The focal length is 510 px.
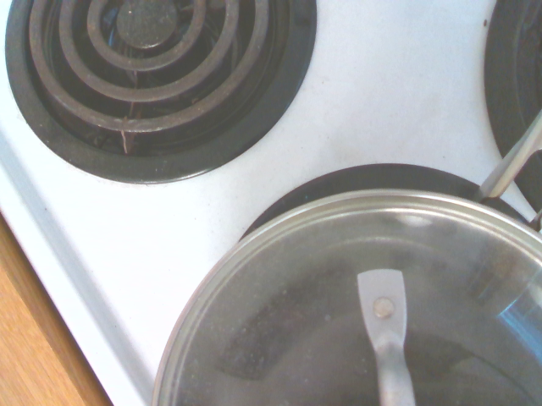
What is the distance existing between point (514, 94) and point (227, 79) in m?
0.147

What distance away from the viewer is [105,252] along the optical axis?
281mm

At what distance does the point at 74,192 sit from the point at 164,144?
5.8 cm

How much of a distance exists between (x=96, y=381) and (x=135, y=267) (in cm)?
6.2

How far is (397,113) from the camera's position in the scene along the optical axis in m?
0.276

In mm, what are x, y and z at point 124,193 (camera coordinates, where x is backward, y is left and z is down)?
(-285, 81, -3)

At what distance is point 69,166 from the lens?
0.291 meters

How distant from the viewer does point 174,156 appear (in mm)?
281

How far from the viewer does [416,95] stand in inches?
10.91

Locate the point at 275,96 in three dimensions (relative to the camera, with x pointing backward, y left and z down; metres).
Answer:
(-0.281, -0.002, -0.056)

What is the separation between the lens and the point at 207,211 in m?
0.279

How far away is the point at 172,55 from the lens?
280mm

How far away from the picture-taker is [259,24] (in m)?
0.279

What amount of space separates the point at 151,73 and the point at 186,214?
80 mm
